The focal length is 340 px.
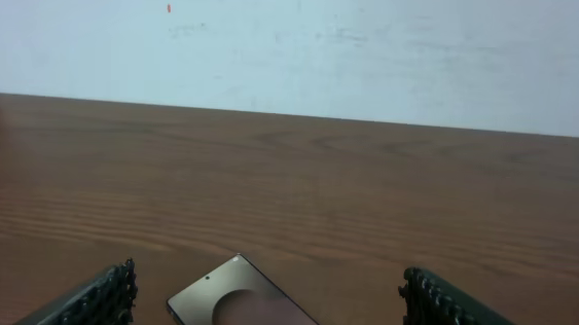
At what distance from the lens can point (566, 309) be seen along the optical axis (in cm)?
29.9

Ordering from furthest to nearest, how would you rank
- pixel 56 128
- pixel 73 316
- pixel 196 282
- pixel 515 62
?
pixel 515 62 → pixel 56 128 → pixel 196 282 → pixel 73 316

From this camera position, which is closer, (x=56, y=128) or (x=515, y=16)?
(x=56, y=128)

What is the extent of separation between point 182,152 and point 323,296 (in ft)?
0.953

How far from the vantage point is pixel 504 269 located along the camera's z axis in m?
0.332

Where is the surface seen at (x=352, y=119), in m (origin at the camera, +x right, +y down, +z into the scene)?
(0.115, -0.078, 0.622)

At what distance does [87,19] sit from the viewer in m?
0.533

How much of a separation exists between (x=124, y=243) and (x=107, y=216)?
0.161ft

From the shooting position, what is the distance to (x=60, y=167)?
416 millimetres

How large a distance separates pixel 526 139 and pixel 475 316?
26.73 inches

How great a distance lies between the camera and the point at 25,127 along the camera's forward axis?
1.638ft

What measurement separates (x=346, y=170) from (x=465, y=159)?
204 mm

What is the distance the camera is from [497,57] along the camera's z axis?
568 mm

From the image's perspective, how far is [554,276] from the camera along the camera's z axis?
33.2 cm

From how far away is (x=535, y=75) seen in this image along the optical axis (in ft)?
1.923

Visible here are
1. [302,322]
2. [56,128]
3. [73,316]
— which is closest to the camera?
[73,316]

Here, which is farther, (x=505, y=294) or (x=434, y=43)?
(x=434, y=43)

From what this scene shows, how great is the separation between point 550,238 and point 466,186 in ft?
0.356

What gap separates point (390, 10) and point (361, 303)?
1.457 feet

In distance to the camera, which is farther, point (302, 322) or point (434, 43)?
point (434, 43)

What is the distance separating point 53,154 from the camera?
439 millimetres

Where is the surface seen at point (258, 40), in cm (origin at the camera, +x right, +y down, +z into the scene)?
(-5.1, -20.0, 55.0)

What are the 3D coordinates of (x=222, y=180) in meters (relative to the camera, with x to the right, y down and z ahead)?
(-0.085, 0.023, 0.421)
